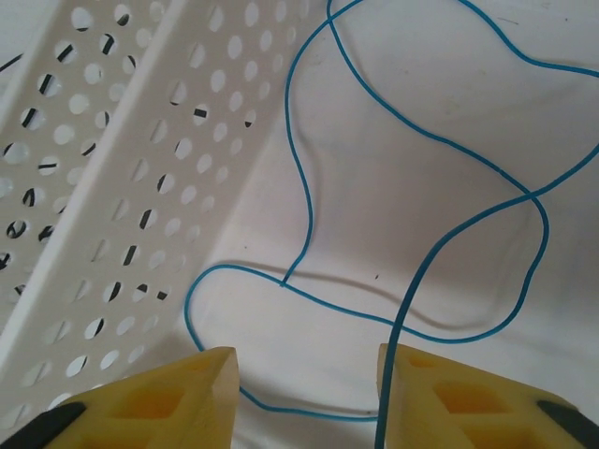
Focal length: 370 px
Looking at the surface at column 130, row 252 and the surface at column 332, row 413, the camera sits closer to the surface at column 130, row 252.
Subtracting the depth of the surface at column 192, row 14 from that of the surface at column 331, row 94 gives 0.066 m.
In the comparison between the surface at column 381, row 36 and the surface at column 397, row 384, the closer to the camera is the surface at column 397, row 384.
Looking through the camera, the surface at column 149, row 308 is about 0.163 m away.
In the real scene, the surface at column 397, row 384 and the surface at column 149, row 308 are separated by 0.123 m, point to point.
